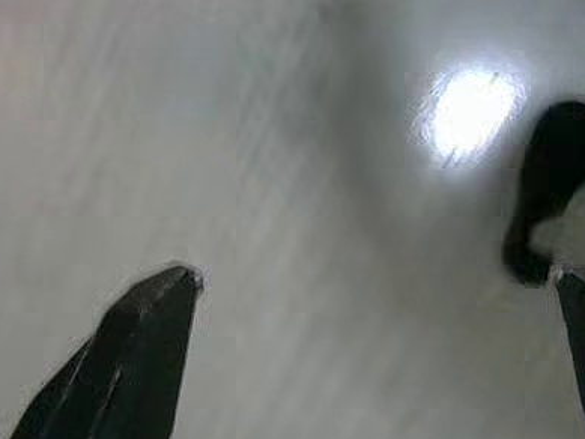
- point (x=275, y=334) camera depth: 68 cm
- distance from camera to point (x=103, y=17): 64 cm
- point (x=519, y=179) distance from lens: 60 cm
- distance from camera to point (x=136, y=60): 64 cm
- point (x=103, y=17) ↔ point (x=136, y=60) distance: 6 cm
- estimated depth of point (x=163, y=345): 9 cm
